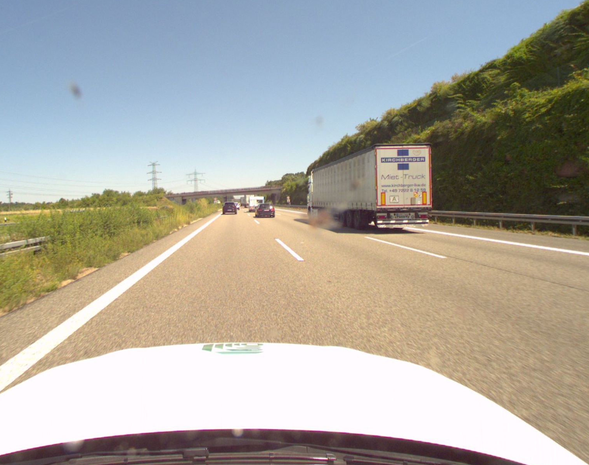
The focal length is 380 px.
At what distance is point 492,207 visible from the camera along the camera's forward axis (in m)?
24.6

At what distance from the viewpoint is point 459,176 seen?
28741mm

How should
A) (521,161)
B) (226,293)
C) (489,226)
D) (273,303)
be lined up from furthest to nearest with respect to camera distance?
(521,161)
(489,226)
(226,293)
(273,303)

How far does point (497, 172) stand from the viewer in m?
25.2

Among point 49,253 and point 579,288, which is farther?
point 49,253

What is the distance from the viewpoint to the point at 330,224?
2471 cm

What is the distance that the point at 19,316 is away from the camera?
469cm

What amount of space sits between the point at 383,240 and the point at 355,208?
6103 mm

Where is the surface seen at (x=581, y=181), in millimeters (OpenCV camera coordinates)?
(12983, -2492, 20086)

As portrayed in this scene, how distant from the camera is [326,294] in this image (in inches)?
250

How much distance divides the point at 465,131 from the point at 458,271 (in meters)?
23.8

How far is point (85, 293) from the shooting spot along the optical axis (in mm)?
5960

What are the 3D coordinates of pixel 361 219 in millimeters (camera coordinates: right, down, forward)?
(3217, -729, 20162)

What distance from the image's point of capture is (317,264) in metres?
9.37

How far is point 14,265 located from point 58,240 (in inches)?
120

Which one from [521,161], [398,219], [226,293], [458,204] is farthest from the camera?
[458,204]

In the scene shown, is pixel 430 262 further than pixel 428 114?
No

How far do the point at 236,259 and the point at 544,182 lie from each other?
18633 millimetres

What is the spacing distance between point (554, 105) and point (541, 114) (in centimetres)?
80

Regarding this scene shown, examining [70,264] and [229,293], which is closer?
[229,293]

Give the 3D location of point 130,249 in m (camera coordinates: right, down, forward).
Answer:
(-5.34, 0.56, 11.52)

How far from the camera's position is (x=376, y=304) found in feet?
19.3

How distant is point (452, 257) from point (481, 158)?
62.3 feet
